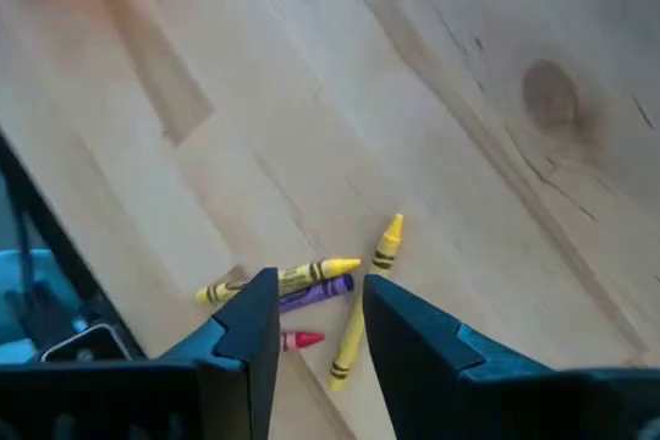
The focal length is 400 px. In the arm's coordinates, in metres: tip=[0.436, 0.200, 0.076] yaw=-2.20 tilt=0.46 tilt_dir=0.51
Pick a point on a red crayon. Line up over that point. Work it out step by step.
Red crayon: at (295, 340)
Where the gripper would land: (384, 235)
Error right in the image ≈ -0.042 m
Error up in the image ≈ -0.058 m
Image right, in the arm's axes = (cos(yaw), sin(yaw)) = (cos(-2.20), sin(-2.20)) = (-0.589, -0.808)
Image up, in the arm's axes = (-sin(yaw), cos(yaw)) = (0.808, -0.589)
Move = error right · image right + error up · image up = -0.042 · (-0.589, -0.808) + (-0.058) · (0.808, -0.589) = (-0.022, 0.068) m
Goal = tip + move = (0.436, 0.200) + (-0.022, 0.068) = (0.414, 0.268) m
Distance to move = √((-0.022)² + 0.068²) = 0.071 m
Lined up already (within 0.02 m)? 0.071 ≥ 0.02, so no
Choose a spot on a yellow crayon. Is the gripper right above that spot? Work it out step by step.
Yellow crayon: at (390, 240)
Where the gripper would land: (384, 235)
Error right in the image ≈ 0.003 m
Error up in the image ≈ -0.001 m
Image right, in the arm's axes = (cos(yaw), sin(yaw)) = (cos(-2.20), sin(-2.20)) = (-0.589, -0.808)
Image up, in the arm's axes = (-sin(yaw), cos(yaw)) = (0.808, -0.589)
Move = error right · image right + error up · image up = 0.003 · (-0.589, -0.808) + (-0.001) · (0.808, -0.589) = (-0.003, -0.002) m
Goal = tip + move = (0.436, 0.200) + (-0.003, -0.002) = (0.433, 0.198) m
Distance to move = √((-0.003)² + (-0.002)²) = 0.004 m
Lined up (within 0.02 m)? 0.004 < 0.02, so yes
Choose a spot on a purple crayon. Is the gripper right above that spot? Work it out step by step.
Purple crayon: at (336, 286)
Where the gripper would land: (384, 235)
Error right in the image ≈ -0.020 m
Error up in the image ≈ -0.026 m
Image right, in the arm's axes = (cos(yaw), sin(yaw)) = (cos(-2.20), sin(-2.20)) = (-0.589, -0.808)
Image up, in the arm's axes = (-sin(yaw), cos(yaw)) = (0.808, -0.589)
Move = error right · image right + error up · image up = -0.020 · (-0.589, -0.808) + (-0.026) · (0.808, -0.589) = (-0.009, 0.031) m
Goal = tip + move = (0.436, 0.200) + (-0.009, 0.031) = (0.427, 0.231) m
Distance to move = √((-0.009)² + 0.031²) = 0.032 m
Lined up (within 0.02 m)? 0.032 ≥ 0.02, so no
